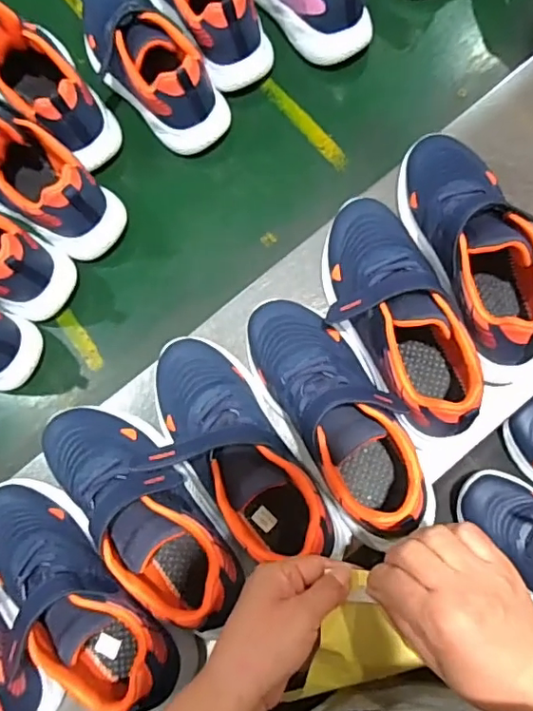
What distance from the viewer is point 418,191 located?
1.764ft

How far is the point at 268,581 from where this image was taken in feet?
1.151

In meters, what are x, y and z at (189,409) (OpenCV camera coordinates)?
(-0.069, 0.048, 0.498)

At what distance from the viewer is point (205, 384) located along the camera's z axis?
19.78 inches

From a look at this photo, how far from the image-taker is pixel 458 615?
11.68 inches

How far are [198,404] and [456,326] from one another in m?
0.232

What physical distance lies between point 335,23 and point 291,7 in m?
0.062

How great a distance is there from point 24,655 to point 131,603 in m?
0.087

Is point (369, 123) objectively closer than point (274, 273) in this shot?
No

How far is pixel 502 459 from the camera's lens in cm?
63.7

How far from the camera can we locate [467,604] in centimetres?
29.9

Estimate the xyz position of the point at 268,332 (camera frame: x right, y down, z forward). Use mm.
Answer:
(2, -21, 515)

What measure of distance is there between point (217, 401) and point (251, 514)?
10.8cm

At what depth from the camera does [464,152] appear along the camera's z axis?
0.542m

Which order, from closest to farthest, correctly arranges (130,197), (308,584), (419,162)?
(308,584) < (419,162) < (130,197)

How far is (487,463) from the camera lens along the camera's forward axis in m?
0.643

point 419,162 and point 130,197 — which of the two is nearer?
point 419,162

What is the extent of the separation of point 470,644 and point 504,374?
31.4 centimetres

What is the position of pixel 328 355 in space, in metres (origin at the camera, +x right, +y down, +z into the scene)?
(0.056, 0.001, 0.494)

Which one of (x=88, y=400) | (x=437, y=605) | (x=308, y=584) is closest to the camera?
(x=437, y=605)

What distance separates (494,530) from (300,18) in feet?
2.002

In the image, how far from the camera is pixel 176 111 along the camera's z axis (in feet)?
1.974

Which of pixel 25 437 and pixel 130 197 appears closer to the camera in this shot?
pixel 25 437
